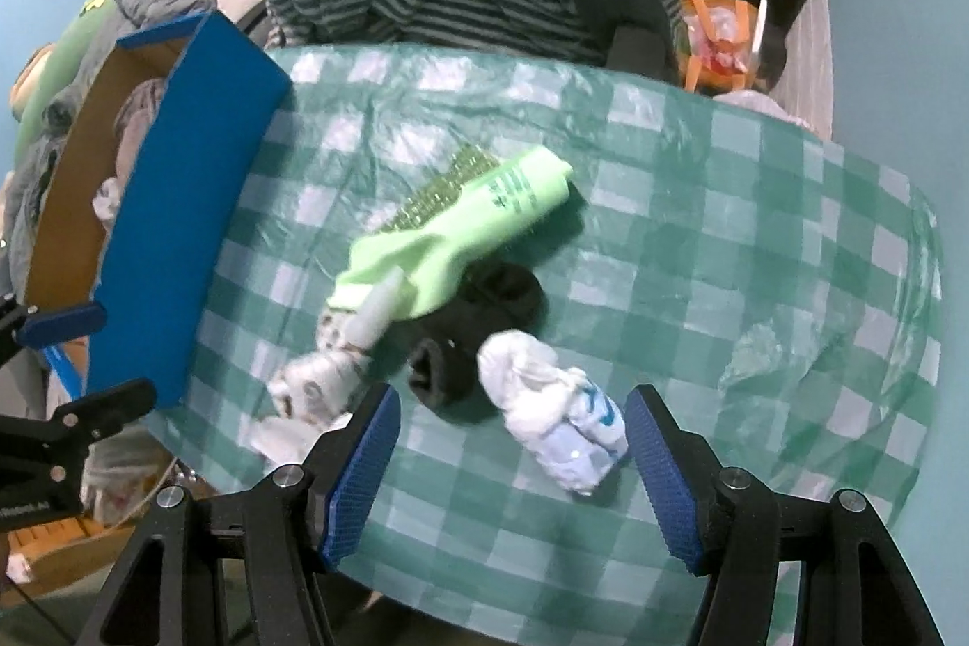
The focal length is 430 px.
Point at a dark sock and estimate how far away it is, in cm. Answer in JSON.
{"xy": [500, 296], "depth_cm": 23.4}
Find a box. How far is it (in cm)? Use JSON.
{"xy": [152, 275], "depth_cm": 22.9}
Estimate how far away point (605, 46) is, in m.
0.414
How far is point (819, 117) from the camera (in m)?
0.556
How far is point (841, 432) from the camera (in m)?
0.201
